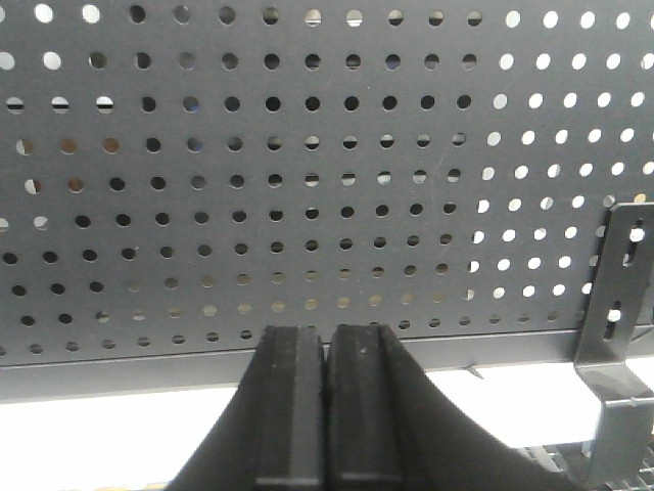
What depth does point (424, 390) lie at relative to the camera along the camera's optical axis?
82 mm

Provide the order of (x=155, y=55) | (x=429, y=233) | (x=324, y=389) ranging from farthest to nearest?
(x=429, y=233)
(x=155, y=55)
(x=324, y=389)

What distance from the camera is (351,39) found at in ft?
0.646

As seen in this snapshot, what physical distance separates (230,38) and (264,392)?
14.8cm

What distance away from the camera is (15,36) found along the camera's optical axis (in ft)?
0.604

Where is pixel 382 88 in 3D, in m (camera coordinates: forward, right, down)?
(0.206, 0.023, -0.057)

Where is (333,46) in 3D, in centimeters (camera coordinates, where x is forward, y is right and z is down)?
(19.7, 0.3, -7.1)

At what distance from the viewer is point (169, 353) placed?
0.796ft

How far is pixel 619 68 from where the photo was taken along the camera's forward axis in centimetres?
21.3

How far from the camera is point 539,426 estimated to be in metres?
0.254

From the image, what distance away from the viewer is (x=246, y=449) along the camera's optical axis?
0.070 meters

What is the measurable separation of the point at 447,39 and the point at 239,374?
0.180 meters

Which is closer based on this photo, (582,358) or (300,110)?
(300,110)

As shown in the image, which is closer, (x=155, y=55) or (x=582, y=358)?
(x=155, y=55)

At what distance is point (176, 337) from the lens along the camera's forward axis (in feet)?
0.795

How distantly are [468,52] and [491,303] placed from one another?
12.2cm

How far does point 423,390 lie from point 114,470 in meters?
0.200

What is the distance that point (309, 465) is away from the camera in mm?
68

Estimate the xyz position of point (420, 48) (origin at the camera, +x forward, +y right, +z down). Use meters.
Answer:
(0.201, 0.037, -0.071)

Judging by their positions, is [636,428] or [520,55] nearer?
[520,55]

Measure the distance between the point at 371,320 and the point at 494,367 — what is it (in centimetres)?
7.4

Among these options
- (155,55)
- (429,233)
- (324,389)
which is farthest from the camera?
(429,233)

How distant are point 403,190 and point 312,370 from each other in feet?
0.471
